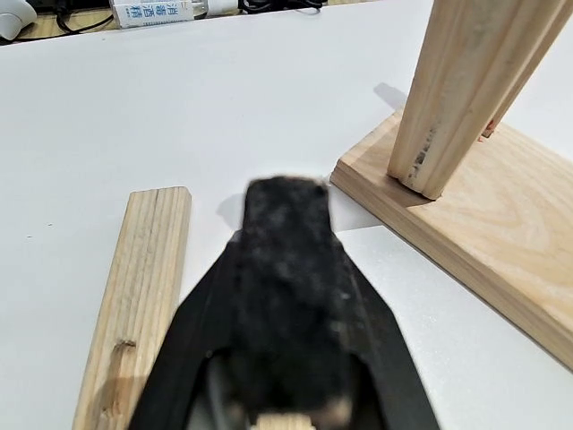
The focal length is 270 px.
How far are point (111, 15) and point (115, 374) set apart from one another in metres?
0.388

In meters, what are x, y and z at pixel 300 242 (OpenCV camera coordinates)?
(0.004, 0.005, 0.071)

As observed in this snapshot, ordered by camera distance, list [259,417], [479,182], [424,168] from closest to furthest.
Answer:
1. [259,417]
2. [424,168]
3. [479,182]

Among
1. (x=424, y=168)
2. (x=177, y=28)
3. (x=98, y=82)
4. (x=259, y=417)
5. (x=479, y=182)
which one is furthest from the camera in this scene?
(x=177, y=28)

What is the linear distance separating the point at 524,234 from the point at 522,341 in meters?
0.066

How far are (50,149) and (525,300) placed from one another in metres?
0.340

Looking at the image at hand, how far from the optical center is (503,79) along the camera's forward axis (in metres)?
0.100

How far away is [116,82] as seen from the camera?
9.95 inches

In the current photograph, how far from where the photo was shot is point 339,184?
20.6cm

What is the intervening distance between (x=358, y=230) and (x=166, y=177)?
0.482 feet

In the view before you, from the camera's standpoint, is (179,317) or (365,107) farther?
(365,107)

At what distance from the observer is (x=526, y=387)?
0.500 ft

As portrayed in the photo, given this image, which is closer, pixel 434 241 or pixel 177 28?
pixel 434 241

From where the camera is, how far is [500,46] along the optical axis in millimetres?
92

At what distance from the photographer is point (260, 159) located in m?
0.220

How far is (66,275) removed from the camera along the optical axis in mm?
165

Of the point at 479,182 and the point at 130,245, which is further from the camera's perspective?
the point at 479,182

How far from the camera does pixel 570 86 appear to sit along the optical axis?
1.020 feet

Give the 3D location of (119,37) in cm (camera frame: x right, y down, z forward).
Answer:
(-17.6, -19.6, 28.8)

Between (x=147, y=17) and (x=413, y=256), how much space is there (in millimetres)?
357

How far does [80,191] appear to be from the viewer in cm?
19.4

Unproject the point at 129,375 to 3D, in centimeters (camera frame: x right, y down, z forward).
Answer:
(-7.3, 7.3, 12.8)

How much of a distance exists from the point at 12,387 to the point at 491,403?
0.252 metres
